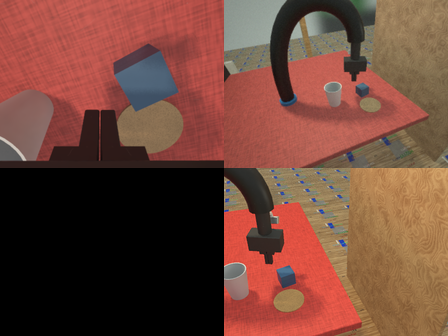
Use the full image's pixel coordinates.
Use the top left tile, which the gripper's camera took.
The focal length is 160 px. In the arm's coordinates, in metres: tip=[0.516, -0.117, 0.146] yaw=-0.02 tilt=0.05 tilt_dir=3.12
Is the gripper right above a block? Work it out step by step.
Block: at (144, 77)
Spot straight below the gripper: (104, 77)
Error right in the picture: about 0.042 m
Error up in the picture: about 0.018 m
Picture right, in the arm's axes = (cos(yaw), sin(yaw)) = (cos(-0.02), sin(-0.02)) = (1.000, -0.020)
Picture up, in the arm's axes = (-sin(yaw), cos(yaw)) = (0.020, 1.000)
Move = error right * picture right + error up * picture up = 0.042 * (1.000, -0.020) + 0.018 * (0.020, 1.000) = (0.042, 0.017) m
Target = tip + move = (0.516, -0.117) + (0.042, 0.017) = (0.558, -0.100) m
Length of the move = sqrt(0.042^2 + 0.017^2) = 0.045 m
Lined up (within 0.02 m)? 0.045 >= 0.02, so no
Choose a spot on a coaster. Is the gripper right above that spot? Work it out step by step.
Coaster: at (150, 126)
Spot straight below the gripper: (104, 77)
Error right in the picture: about 0.071 m
Error up in the picture: about -0.075 m
Picture right, in the arm's axes = (cos(yaw), sin(yaw)) = (cos(-0.02), sin(-0.02)) = (1.000, -0.020)
Picture up, in the arm's axes = (-sin(yaw), cos(yaw)) = (0.020, 1.000)
Move = error right * picture right + error up * picture up = 0.071 * (1.000, -0.020) + (-0.075) * (0.020, 1.000) = (0.069, -0.076) m
Target = tip + move = (0.516, -0.117) + (0.069, -0.076) = (0.585, -0.193) m
Length of the move = sqrt(0.069^2 + (-0.076)^2) = 0.103 m
Lined up (within 0.02 m)? 0.103 >= 0.02, so no
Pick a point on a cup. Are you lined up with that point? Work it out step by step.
Cup: at (6, 124)
Spot straight below the gripper: (104, 77)
Error right in the picture: about -0.083 m
Error up in the picture: about -0.017 m
Picture right, in the arm's axes = (cos(yaw), sin(yaw)) = (cos(-0.02), sin(-0.02)) = (1.000, -0.020)
Picture up, in the arm's axes = (-sin(yaw), cos(yaw)) = (0.020, 1.000)
Move = error right * picture right + error up * picture up = -0.083 * (1.000, -0.020) + (-0.017) * (0.020, 1.000) = (-0.083, -0.015) m
Target = tip + move = (0.516, -0.117) + (-0.083, -0.015) = (0.433, -0.132) m
Length of the move = sqrt((-0.083)^2 + (-0.015)^2) = 0.084 m
Lined up (within 0.02 m)? 0.084 >= 0.02, so no
